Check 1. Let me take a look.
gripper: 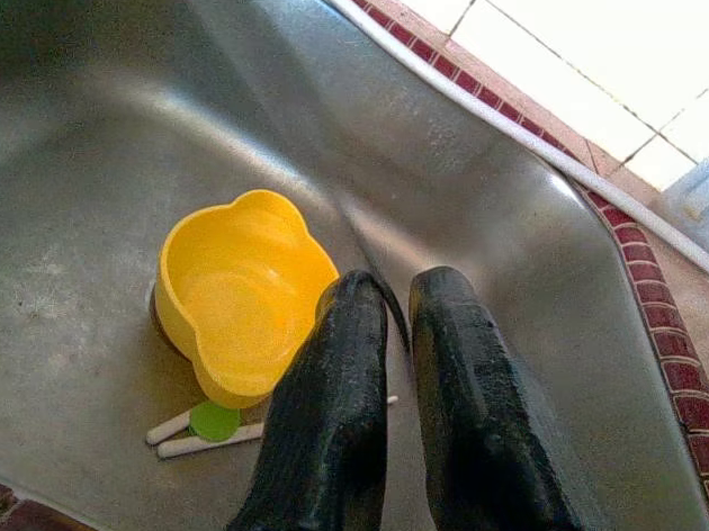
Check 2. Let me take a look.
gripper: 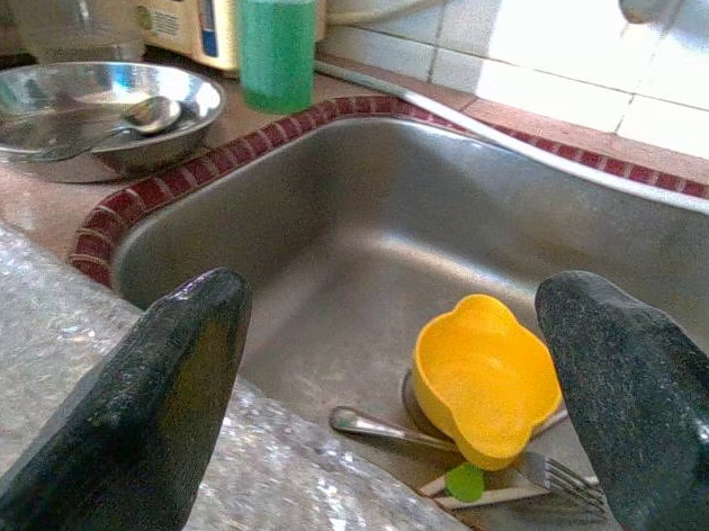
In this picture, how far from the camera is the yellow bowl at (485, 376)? Approximately 0.344 m
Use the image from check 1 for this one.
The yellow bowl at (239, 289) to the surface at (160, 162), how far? Approximately 0.123 m
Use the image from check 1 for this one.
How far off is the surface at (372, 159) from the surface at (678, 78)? Approximately 0.250 m
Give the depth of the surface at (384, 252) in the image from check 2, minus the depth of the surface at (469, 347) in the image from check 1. 0.400 m
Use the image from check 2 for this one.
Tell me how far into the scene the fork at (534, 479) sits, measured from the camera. Approximately 0.307 m
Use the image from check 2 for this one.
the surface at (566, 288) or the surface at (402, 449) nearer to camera The surface at (566, 288)
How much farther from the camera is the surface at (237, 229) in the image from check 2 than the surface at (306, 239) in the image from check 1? 0.047 m
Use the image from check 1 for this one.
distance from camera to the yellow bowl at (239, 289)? Approximately 0.282 m
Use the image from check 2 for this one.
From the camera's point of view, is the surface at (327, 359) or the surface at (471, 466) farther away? The surface at (327, 359)
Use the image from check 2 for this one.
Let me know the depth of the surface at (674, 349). Approximately 0.066 m
